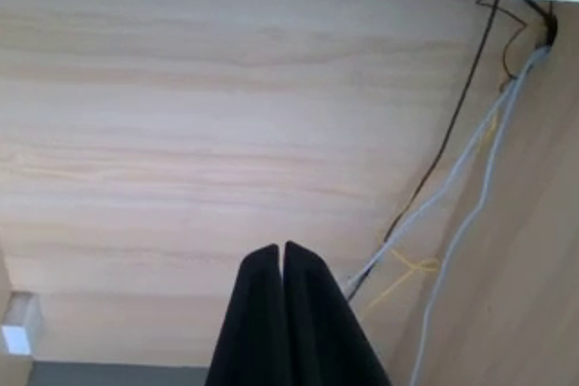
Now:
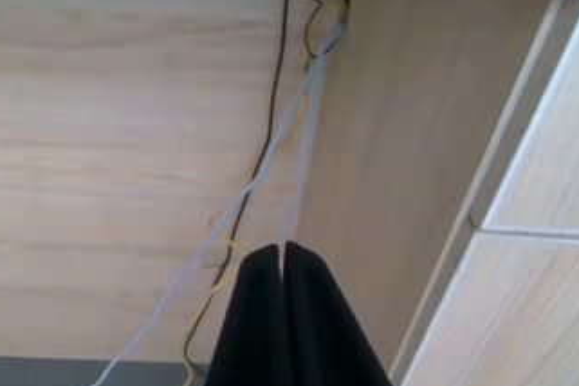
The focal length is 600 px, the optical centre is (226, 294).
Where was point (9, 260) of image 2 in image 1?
[153, 269]
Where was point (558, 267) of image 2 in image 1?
out of view
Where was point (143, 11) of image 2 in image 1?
[344, 32]
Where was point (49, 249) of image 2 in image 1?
[195, 258]
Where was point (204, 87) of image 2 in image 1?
[386, 104]
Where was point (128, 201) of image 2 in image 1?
[285, 211]
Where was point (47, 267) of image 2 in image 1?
[188, 275]
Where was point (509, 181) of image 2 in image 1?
out of view
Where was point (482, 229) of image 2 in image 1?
out of view
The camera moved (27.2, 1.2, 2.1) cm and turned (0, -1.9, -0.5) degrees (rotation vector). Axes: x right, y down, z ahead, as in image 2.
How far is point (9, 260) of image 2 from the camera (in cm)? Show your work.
In image 1: (153, 269)
Lens distortion: small
Corrected for the turn = (153, 269) rotated by (0, 1.9, 0.5) degrees = (173, 269)
Disparity in x = 173 - 9 = 164 px
Pixels from centre = 173 - 226 = -53 px
Depth = (focal length × move right - pixels from centre × move ahead) / disparity = (600 × 27.2 - (-53) × 2.1) / 164 = (16320 - (-111.3)) / 164 = 16431.3 / 164 = 100.2 cm
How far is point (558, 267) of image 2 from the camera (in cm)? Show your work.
In image 1: out of view, so can't triangulate
Estimated depth ≈ 35.1 cm
